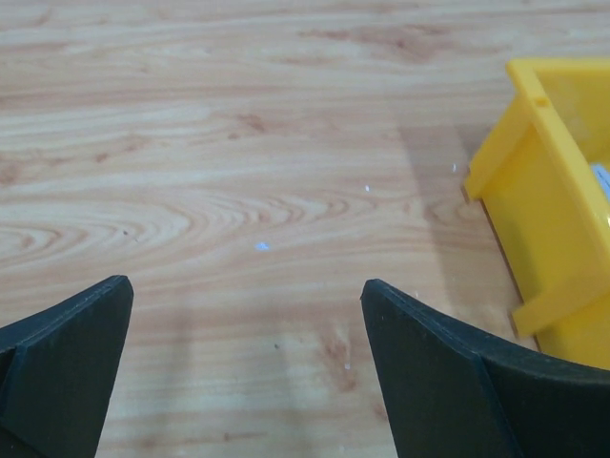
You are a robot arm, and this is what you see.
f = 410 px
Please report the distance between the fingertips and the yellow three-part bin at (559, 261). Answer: 15.4 centimetres
